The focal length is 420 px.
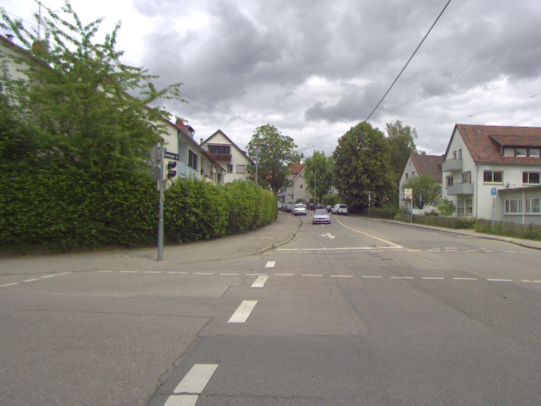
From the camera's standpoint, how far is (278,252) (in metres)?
15.1

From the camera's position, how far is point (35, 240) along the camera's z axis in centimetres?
1493

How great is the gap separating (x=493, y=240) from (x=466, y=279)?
11.8 metres

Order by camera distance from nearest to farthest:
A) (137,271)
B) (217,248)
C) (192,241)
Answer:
(137,271) < (217,248) < (192,241)

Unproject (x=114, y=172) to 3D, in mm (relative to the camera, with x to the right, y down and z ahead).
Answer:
(-5538, -1054, 15726)

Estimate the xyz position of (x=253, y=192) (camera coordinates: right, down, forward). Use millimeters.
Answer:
(-955, -606, 25733)

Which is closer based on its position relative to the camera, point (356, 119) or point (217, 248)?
point (217, 248)

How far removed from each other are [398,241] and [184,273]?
1071 centimetres

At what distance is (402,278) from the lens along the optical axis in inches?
365

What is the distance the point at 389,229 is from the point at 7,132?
19373mm

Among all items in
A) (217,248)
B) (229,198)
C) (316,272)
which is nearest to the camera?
(316,272)

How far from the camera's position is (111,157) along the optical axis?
1596cm

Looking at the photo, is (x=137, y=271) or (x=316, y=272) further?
(x=137, y=271)

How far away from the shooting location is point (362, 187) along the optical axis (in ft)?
230

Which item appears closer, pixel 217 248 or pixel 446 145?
pixel 217 248

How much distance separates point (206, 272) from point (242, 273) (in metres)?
0.89

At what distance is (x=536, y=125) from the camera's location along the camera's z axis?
46.2 meters

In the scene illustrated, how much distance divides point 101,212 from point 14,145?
329 cm

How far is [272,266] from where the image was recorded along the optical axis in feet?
37.6

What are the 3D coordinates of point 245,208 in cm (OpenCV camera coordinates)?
(-143, 32, 2502)

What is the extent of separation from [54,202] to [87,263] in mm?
3160

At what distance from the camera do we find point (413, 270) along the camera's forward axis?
1036 cm

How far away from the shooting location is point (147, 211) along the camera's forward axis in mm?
16874
